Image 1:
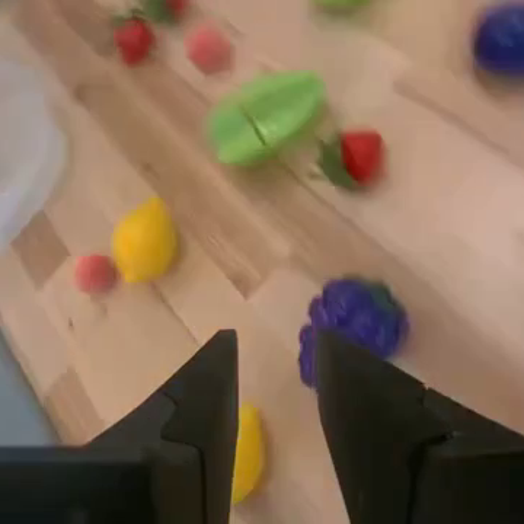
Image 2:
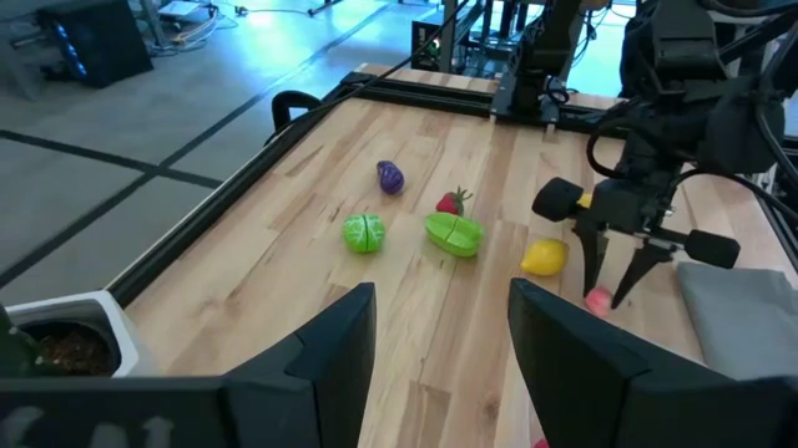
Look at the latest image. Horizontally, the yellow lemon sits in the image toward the right.
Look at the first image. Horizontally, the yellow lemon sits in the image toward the left.
